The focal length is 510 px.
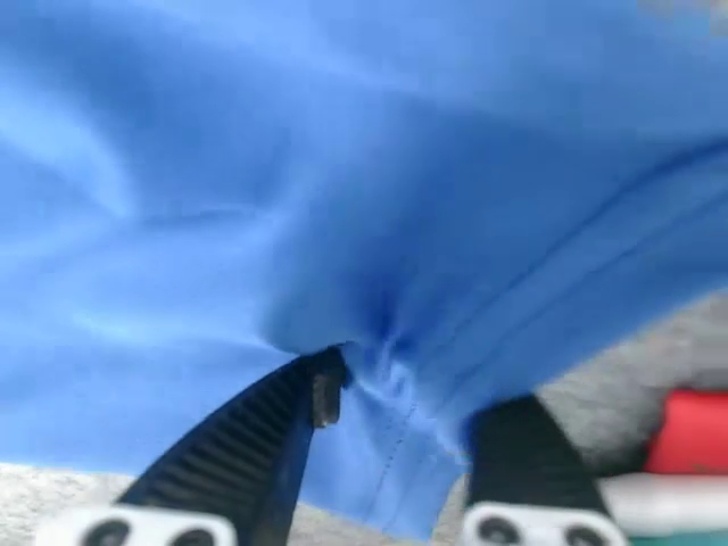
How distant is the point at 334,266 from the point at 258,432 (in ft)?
0.118

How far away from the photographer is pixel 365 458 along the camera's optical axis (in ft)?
0.457

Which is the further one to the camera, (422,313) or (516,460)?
(422,313)

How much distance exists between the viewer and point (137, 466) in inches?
5.18

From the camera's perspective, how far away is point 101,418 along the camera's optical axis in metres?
0.127

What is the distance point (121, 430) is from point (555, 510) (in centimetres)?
10.4

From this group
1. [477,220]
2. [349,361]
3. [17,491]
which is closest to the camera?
[477,220]

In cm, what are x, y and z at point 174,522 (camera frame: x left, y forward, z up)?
(2.9, 7.6, -3.7)

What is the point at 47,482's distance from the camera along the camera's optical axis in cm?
16.7

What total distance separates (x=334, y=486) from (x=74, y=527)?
0.083 metres

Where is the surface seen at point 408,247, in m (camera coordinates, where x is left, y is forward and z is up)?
(-0.007, 0.106, 0.005)

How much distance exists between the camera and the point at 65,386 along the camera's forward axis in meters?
0.123

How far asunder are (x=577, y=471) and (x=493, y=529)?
2.3 centimetres

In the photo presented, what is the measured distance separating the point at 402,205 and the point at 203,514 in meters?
0.063

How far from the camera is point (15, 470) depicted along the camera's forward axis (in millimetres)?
164

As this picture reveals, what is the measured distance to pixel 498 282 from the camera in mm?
109

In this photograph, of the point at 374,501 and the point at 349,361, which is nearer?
the point at 349,361

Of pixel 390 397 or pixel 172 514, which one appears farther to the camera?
pixel 390 397

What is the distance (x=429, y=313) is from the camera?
11.5 centimetres

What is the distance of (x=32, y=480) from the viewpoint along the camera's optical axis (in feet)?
0.547

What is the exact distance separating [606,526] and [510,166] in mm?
61

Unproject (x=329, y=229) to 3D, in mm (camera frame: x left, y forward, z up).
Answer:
(9, 103, 9)

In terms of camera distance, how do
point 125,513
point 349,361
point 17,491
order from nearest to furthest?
point 125,513
point 349,361
point 17,491
